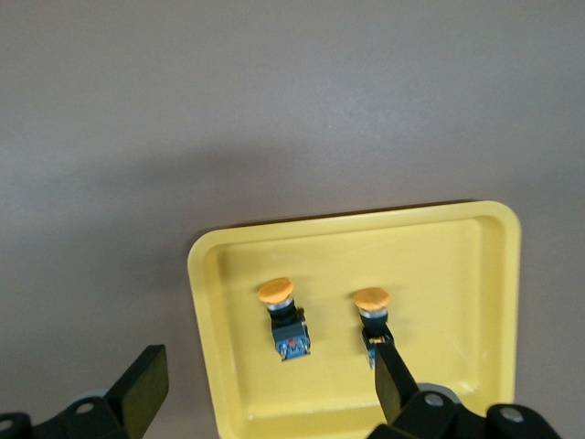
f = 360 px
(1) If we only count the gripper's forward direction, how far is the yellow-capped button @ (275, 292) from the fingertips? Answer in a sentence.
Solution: Counting only the direction the gripper points, the yellow-capped button @ (275, 292) is ahead of the jaw tips by 19.3 cm.
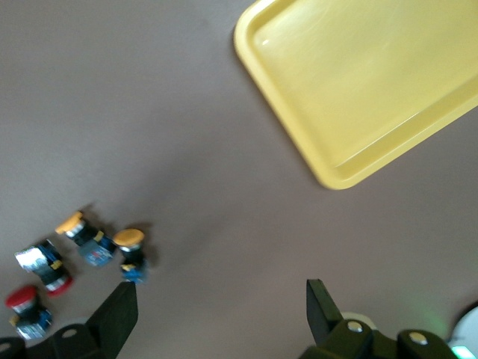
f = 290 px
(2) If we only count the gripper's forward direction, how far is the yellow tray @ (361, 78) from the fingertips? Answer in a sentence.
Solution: Counting only the direction the gripper points, the yellow tray @ (361, 78) is ahead of the jaw tips by 23.8 cm.
